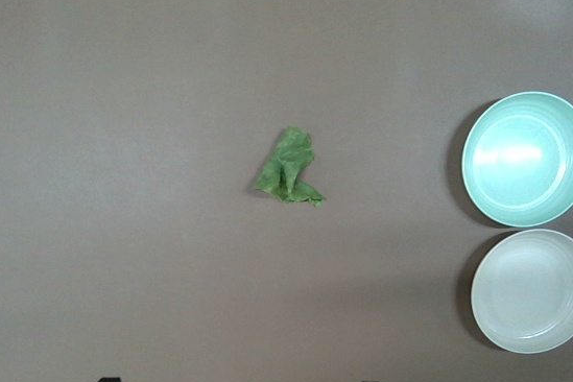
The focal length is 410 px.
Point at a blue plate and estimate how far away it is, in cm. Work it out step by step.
Pixel: (527, 165)
Edge pixels: (482, 114), (572, 203)
Apparent span = √((572 − 482)² + (203 − 114)²) = 127 px
True span ≈ 19.6 cm
Distance from the camera = focal length × true span ÷ apparent span = 410 × 19.6 ÷ 127 = 63.3 cm
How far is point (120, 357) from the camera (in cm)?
64.8
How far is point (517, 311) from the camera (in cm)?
64.4
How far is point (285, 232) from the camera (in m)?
0.629
